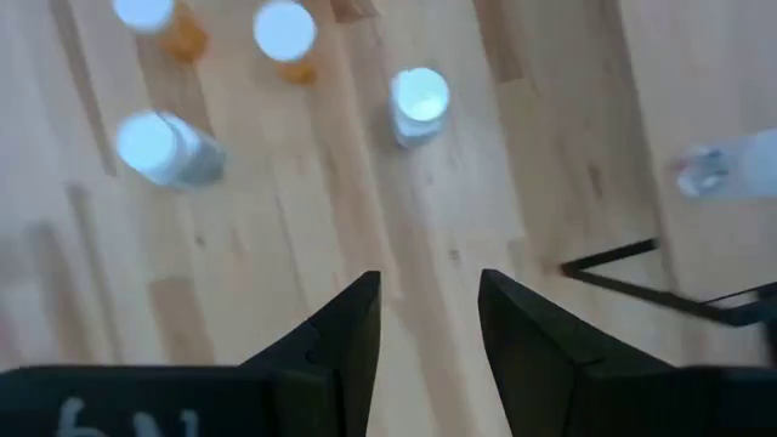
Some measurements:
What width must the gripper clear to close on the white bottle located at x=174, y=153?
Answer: approximately 1.9 in
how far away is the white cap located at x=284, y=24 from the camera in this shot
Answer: approximately 11.4 in
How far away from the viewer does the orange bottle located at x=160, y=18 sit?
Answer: approximately 11.0 in
